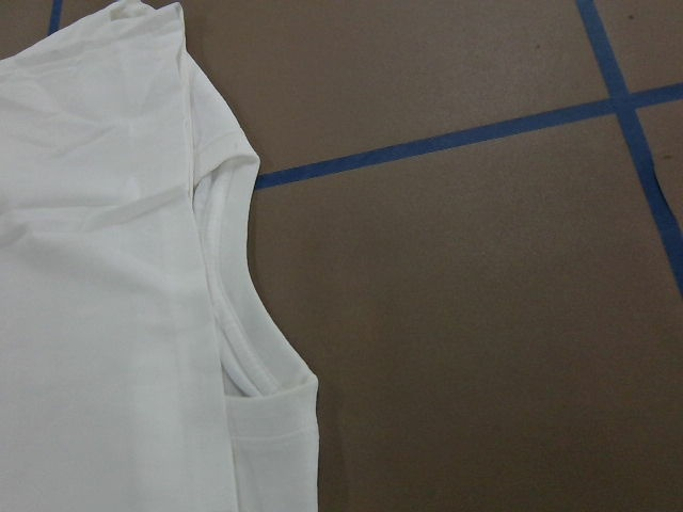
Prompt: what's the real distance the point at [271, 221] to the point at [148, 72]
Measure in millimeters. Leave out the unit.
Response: 168

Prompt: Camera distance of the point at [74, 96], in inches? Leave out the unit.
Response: 15.0

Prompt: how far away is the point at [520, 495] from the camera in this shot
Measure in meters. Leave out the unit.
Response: 0.222

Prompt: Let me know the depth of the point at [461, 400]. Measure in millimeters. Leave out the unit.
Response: 241

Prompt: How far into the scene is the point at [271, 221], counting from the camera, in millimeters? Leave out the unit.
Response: 301

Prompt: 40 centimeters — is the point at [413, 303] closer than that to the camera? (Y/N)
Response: Y

